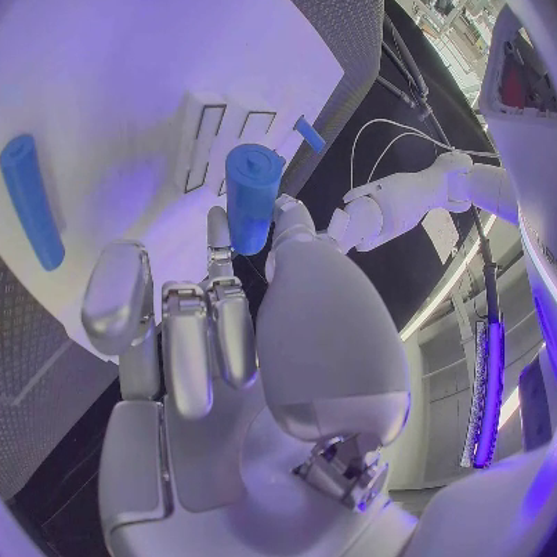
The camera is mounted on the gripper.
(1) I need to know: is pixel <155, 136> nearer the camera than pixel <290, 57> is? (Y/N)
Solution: Y
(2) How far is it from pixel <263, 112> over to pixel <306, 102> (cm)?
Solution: 12.9 cm
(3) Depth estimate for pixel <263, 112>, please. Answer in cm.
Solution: 11.1 cm
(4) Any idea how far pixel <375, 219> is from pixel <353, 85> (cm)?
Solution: 24.3 cm
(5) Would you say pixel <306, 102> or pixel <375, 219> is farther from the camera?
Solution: pixel <375, 219>
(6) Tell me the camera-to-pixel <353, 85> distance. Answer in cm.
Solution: 29.9 cm
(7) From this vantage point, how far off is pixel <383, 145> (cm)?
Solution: 60.2 cm
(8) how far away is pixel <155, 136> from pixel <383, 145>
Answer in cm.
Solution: 80.3 cm
